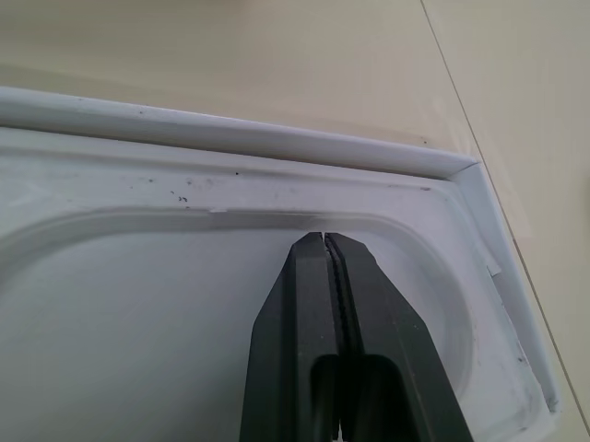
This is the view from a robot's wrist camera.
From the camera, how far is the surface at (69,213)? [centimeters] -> ~7.4 centimeters.
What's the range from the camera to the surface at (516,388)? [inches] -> ~4.6 inches.
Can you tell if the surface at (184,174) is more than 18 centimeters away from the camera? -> Nope.
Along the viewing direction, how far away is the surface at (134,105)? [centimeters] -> ~8.5 centimeters.
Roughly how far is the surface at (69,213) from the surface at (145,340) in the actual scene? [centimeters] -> ~3.1 centimeters.
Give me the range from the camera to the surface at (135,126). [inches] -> ~3.4 inches.
